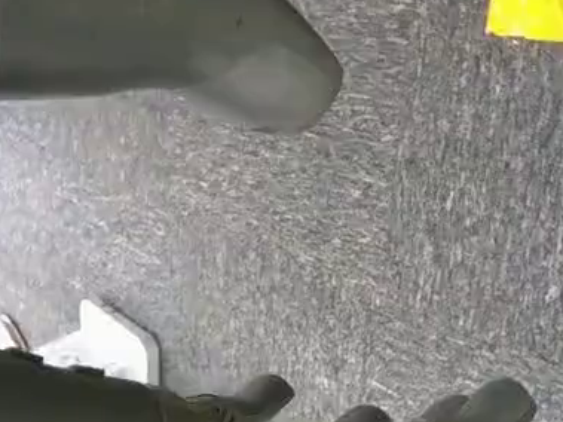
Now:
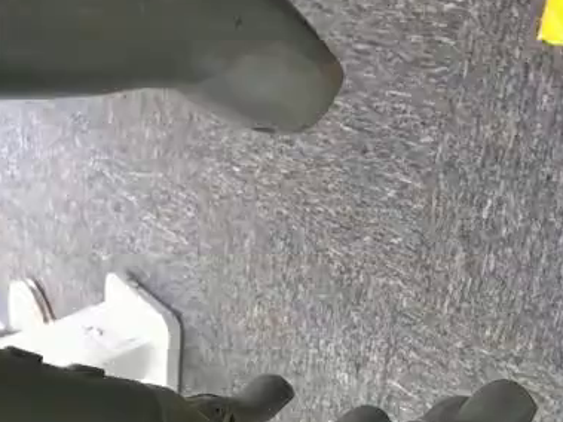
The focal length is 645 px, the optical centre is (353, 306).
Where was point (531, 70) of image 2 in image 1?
[482, 62]
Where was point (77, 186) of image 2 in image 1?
[47, 216]
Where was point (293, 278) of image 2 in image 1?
[267, 288]
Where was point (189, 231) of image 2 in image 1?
[160, 250]
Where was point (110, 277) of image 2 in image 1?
[85, 304]
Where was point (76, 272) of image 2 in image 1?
[50, 303]
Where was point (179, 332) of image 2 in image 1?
[157, 352]
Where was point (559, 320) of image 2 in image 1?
[528, 303]
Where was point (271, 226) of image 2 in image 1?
[241, 238]
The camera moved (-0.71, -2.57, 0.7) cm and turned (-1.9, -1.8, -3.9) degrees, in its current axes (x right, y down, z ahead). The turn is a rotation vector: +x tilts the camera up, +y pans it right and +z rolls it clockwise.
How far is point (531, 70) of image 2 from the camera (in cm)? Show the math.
In image 1: (482, 62)
Lens distortion: small
Without the rotation = (482, 62) rotated by (1.9, 1.8, 3.9) degrees = (522, 46)
Parallax in y = 46 − 70 = -24 px
Pixels from centre = 46 − 306 = -260 px
Depth = (focal length × move down − pixels from centre × move ahead) ÷ parallax = (645 × (-2.57) − (-260) × 0.7) ÷ (-24) = (-1657.65 − (-182)) ÷ (-24) = -1475.65 ÷ (-24) = 61.5 cm
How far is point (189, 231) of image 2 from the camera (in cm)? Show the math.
In image 1: (160, 250)
Lens distortion: small
Without the rotation = (160, 250) rotated by (1.9, 1.8, 3.9) degrees = (186, 217)
Parallax in y = 217 − 231 = -14 px
Pixels from centre = 217 − 306 = -89 px
Depth = (focal length × move down − pixels from centre × move ahead) ÷ parallax = (645 × (-2.57) − (-89) × 0.7) ÷ (-14) = (-1657.65 − (-62.3)) ÷ (-14) = -1595.35 ÷ (-14) = 114.0 cm
